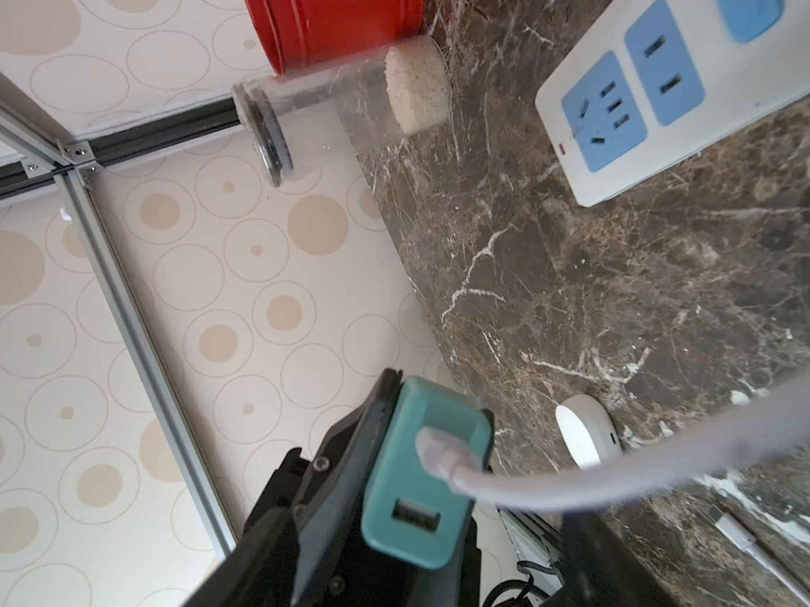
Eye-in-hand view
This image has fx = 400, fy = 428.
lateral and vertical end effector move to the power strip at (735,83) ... 3.5 inches right, then 3.5 inches up.
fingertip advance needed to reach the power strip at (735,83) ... 2.7 inches.
